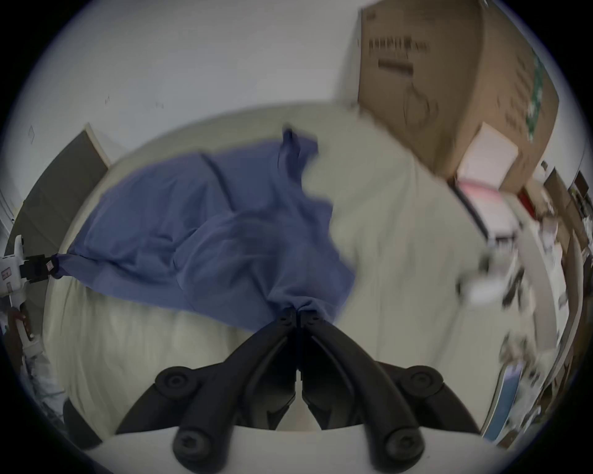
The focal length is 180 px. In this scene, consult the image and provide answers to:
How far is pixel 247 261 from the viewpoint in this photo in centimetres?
16.1

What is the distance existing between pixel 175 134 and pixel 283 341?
77.2cm

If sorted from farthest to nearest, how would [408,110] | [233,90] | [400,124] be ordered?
[233,90]
[400,124]
[408,110]

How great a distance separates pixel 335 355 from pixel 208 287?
0.14m

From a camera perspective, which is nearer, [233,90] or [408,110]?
[408,110]

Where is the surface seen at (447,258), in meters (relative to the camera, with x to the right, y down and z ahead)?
(0.186, 0.026, 0.163)

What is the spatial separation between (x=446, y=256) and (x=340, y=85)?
2.610 ft

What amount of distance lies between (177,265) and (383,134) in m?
0.47

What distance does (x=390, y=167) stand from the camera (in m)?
0.26

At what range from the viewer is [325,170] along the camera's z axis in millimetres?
259

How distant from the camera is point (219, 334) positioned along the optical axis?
0.14m

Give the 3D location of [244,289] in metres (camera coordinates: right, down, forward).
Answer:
(-0.047, 0.047, 0.150)

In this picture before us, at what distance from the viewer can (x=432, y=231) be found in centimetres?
18.5

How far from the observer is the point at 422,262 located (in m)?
0.16

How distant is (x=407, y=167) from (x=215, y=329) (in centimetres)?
37.5

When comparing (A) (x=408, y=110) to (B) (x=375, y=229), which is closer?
(B) (x=375, y=229)

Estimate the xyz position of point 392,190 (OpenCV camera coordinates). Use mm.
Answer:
(141, -68, 227)

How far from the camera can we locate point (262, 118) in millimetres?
431

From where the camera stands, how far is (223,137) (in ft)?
1.23

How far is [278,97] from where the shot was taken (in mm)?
602

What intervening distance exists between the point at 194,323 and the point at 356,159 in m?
0.33

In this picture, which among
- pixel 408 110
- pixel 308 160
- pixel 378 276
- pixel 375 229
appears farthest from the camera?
pixel 408 110

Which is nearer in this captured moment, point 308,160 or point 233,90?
point 308,160
